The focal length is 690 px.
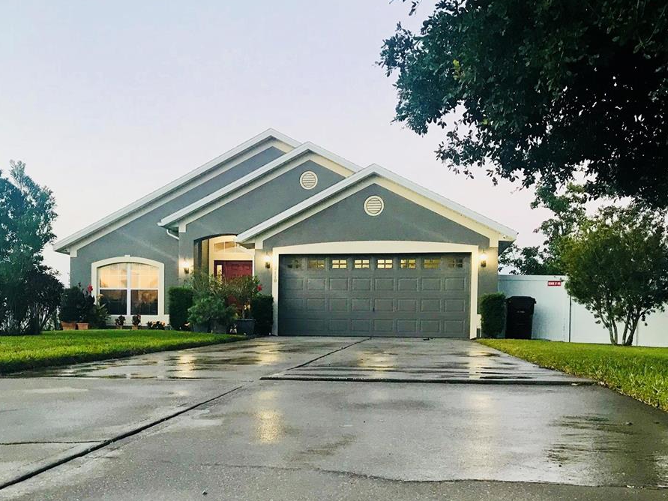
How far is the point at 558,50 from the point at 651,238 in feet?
42.6

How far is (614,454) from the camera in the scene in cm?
481

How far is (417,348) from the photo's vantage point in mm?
15284

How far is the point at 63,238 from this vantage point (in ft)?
78.5

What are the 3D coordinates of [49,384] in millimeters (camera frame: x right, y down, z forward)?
(-3455, 1623, 8282)

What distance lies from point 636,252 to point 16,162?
31.3 m

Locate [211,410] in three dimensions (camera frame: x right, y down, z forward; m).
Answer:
(-1.17, 1.52, 6.52)

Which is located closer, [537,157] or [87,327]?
[537,157]

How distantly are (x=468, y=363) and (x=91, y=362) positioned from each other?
6.19 m

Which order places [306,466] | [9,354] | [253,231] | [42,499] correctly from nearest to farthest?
[42,499] < [306,466] < [9,354] < [253,231]

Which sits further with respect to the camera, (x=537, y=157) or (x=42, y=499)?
(x=537, y=157)

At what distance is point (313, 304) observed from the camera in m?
21.1

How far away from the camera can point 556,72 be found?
25.3 feet

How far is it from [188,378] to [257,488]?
530 cm

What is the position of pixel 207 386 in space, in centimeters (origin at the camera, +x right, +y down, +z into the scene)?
(-151, 163, 819)

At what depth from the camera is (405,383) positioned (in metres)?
8.72

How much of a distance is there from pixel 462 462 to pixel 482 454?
0.98 feet

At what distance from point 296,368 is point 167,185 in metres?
16.2

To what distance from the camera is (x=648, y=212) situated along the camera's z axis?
1871 centimetres

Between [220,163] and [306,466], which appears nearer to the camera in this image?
[306,466]

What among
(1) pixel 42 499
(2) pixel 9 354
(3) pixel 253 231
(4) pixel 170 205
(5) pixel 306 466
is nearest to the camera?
(1) pixel 42 499

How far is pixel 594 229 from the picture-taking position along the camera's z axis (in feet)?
64.6

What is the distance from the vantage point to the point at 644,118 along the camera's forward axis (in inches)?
429
